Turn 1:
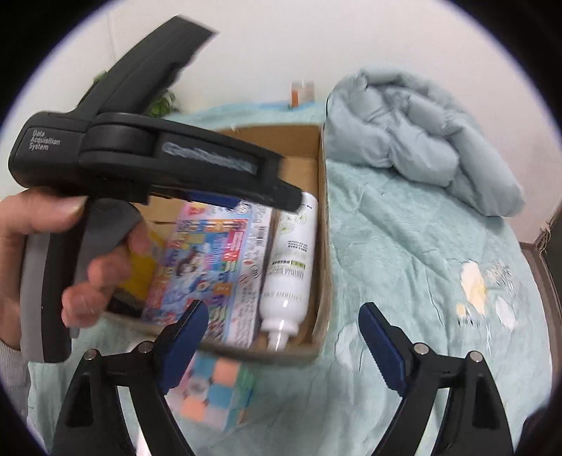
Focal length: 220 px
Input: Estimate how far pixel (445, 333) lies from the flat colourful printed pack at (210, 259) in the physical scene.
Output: The distance is about 10.7 in.
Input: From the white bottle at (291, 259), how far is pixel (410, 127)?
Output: They're about 13.5 in apart.
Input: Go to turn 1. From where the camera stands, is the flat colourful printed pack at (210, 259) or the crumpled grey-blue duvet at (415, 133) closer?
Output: The flat colourful printed pack is nearer the lens.
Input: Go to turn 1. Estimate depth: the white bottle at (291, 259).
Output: Maybe 7.9 in.
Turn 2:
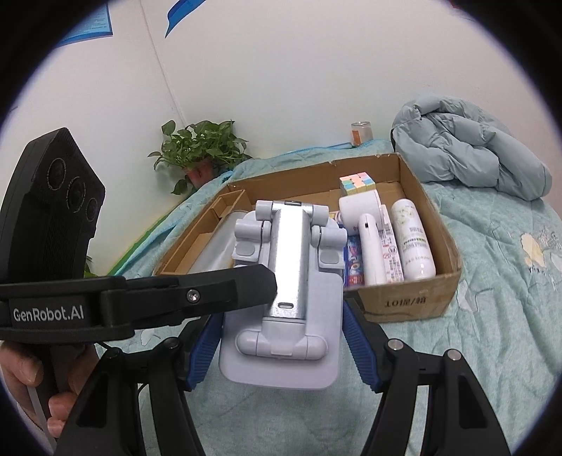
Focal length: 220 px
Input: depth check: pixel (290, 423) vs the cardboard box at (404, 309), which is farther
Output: The cardboard box at (404, 309) sits farther back.
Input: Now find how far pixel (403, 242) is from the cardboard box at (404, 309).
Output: I get 3.7 in.
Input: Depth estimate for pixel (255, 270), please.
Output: Close to 3.6 in.
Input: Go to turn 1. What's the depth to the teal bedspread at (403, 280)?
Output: About 8.6 in from the camera.
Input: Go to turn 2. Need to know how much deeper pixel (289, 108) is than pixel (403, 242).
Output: Roughly 23.2 in farther from the camera.
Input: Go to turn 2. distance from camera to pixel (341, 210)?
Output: 11.0 in, roughly.
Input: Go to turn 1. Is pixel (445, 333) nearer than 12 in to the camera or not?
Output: Yes
